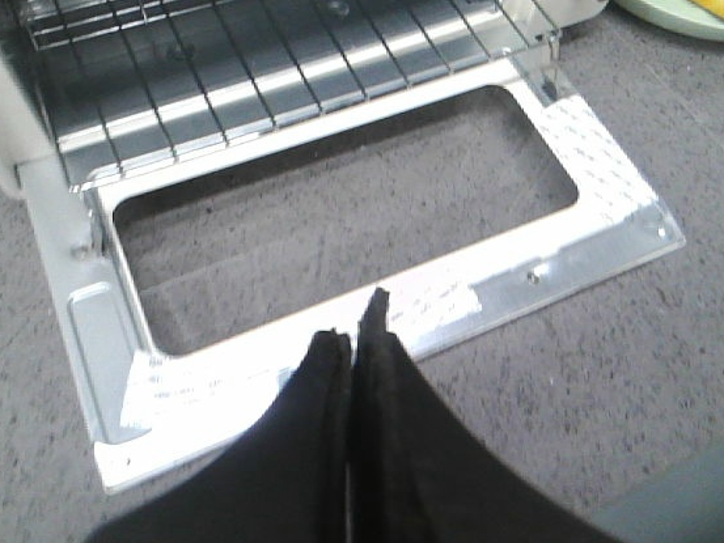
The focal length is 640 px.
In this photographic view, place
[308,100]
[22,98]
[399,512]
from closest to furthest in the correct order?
1. [399,512]
2. [22,98]
3. [308,100]

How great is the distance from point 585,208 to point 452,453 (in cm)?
26.9

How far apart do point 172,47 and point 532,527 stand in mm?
342

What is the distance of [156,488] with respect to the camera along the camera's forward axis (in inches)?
11.21

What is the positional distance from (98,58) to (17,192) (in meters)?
0.086

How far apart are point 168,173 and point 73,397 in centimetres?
11.3

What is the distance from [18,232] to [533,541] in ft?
1.122

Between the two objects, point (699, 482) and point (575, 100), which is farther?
point (575, 100)

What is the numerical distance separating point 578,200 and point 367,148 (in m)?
0.123

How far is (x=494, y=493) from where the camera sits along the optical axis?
0.230 ft

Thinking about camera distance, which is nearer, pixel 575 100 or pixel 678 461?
pixel 678 461

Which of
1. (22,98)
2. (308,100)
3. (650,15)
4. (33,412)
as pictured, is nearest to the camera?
(22,98)

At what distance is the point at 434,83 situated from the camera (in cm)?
35.1

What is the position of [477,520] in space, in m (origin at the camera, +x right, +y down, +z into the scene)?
(0.011, 0.024, 0.064)

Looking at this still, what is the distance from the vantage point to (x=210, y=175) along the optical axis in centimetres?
36.0

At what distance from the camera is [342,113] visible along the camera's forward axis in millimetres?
337

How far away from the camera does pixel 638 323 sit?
0.334 m

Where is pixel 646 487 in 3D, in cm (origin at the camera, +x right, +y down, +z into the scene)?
(12.9, 9.8, 30.1)

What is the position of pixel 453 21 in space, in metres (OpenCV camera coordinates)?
(0.054, -0.146, 0.368)

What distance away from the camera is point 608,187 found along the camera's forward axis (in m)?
0.326

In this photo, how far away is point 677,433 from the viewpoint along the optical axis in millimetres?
309

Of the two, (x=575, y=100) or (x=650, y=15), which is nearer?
(x=575, y=100)

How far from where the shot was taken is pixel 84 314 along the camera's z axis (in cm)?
27.9
